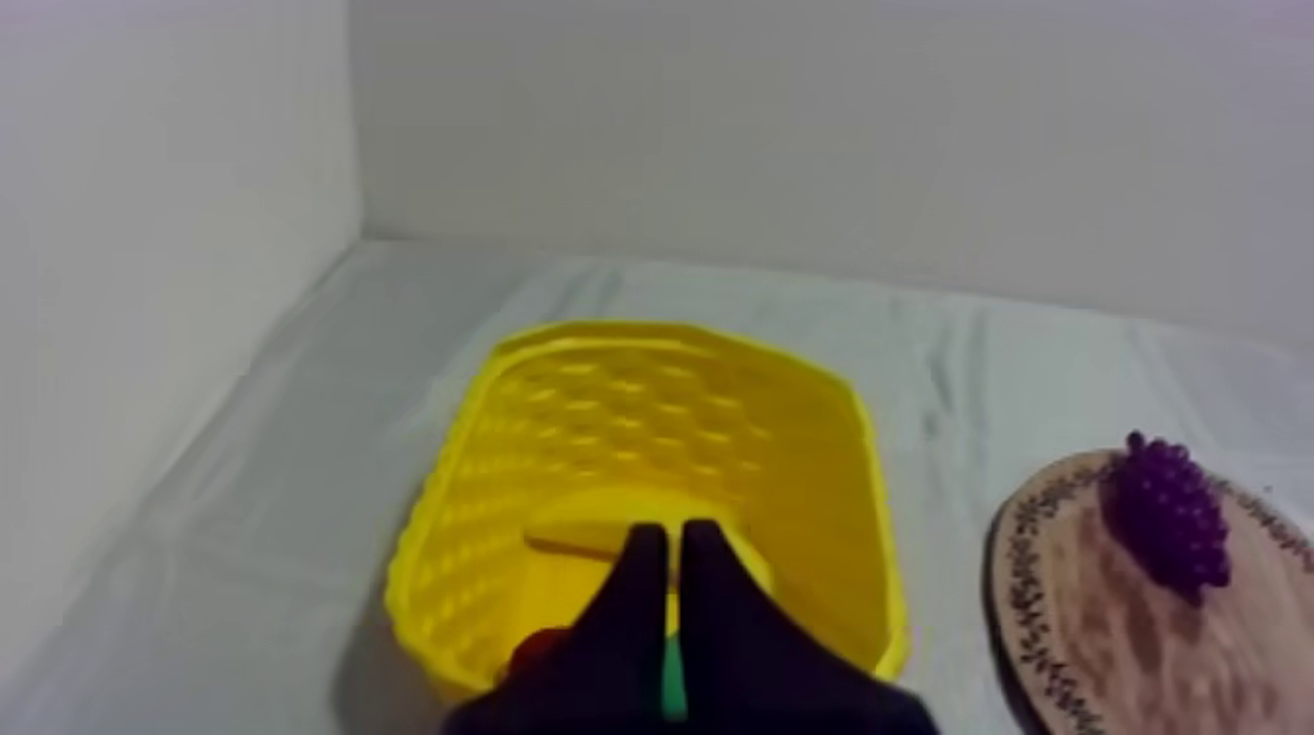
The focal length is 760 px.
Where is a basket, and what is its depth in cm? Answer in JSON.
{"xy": [646, 489], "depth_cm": 44.2}
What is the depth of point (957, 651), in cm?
37.5
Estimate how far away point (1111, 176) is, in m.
0.64
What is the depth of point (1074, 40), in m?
0.57
